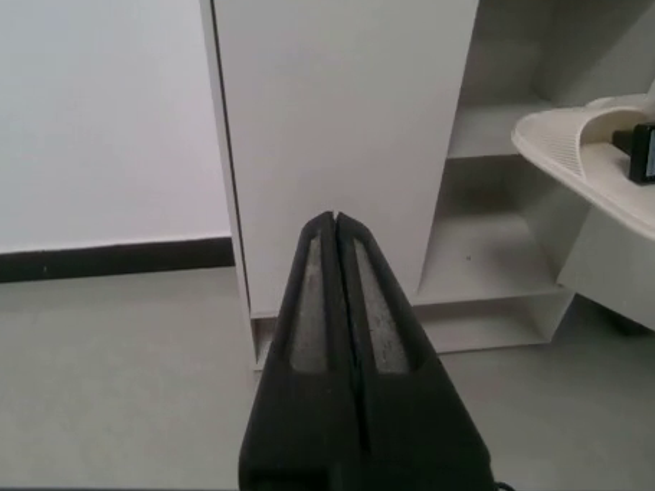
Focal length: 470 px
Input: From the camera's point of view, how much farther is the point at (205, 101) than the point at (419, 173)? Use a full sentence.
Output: The offset in depth of the point at (205, 101) relative to the point at (419, 173) is 164 mm.
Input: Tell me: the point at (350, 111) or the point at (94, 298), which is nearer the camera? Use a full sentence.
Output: Of the point at (94, 298) and the point at (350, 111), the one nearer the lens is the point at (350, 111).
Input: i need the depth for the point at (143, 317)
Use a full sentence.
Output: From the look of it, the point at (143, 317) is 892 mm from the camera.
